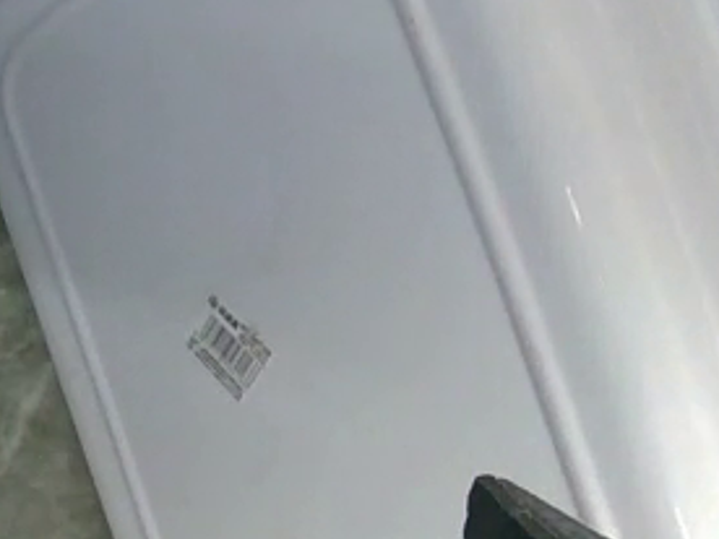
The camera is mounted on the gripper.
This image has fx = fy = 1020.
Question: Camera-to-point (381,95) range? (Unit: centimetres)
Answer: approx. 34.1 cm

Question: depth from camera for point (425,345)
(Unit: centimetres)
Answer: approx. 34.2 cm

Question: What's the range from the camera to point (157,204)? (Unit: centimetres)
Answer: approx. 40.1 cm

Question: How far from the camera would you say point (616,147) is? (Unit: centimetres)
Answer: approx. 33.9 cm

